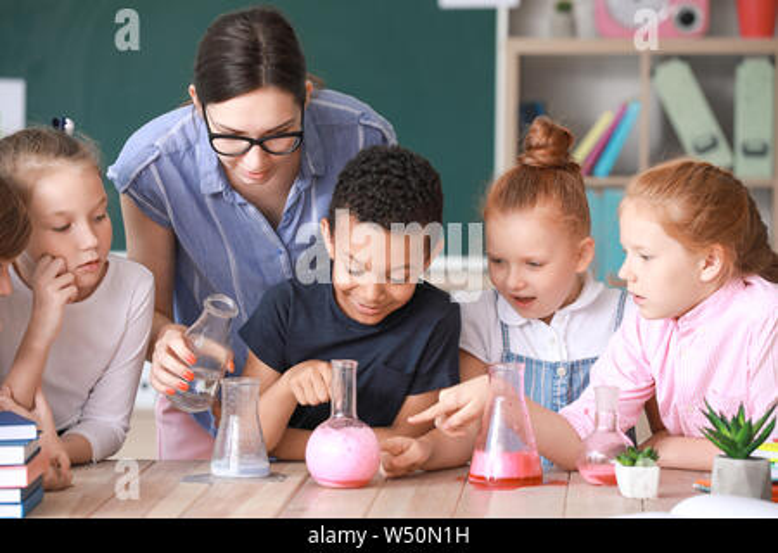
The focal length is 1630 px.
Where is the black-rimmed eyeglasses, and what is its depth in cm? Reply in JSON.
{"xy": [248, 142], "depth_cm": 238.9}
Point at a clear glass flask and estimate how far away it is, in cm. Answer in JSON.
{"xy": [343, 438], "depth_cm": 218.3}
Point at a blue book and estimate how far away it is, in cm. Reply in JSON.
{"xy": [616, 142], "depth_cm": 417.2}
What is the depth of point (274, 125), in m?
2.388
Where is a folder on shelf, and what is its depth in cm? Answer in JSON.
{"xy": [754, 118], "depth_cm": 413.0}
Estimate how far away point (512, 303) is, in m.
2.496
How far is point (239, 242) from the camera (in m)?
2.603
